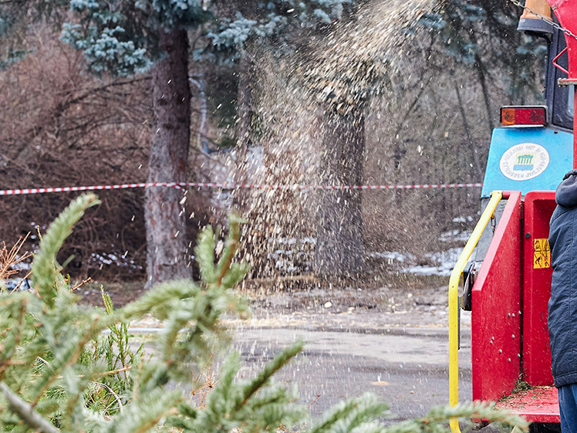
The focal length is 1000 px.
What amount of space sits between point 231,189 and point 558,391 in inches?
369

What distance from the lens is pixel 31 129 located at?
12.6 meters

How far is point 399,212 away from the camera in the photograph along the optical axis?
1383cm

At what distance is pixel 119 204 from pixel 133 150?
2.39ft

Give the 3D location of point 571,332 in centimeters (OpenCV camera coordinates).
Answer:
(101, 41, 349)

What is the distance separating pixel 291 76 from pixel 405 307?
9.28ft

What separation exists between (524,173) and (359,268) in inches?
303

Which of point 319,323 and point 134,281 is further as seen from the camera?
point 134,281

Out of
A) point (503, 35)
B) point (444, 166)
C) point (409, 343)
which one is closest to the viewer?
point (409, 343)

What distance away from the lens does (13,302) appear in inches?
60.2

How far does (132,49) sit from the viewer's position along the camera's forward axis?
1048 centimetres

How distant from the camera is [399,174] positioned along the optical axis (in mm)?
13816

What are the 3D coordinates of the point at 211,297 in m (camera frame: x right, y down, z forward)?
(-0.11, 0.12, 1.45)

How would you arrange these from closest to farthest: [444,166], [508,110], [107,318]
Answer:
[107,318], [508,110], [444,166]

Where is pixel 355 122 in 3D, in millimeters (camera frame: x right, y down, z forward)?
(809, -1142, 12060)

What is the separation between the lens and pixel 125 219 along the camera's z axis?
1317 cm

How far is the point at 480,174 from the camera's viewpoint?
13.6 m

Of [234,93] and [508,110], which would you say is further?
[234,93]

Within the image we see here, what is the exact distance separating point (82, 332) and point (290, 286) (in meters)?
10.4

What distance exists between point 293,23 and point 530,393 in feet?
21.1

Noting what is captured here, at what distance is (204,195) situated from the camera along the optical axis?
13441mm

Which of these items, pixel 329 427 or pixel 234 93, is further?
pixel 234 93

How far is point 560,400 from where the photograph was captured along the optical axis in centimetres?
361
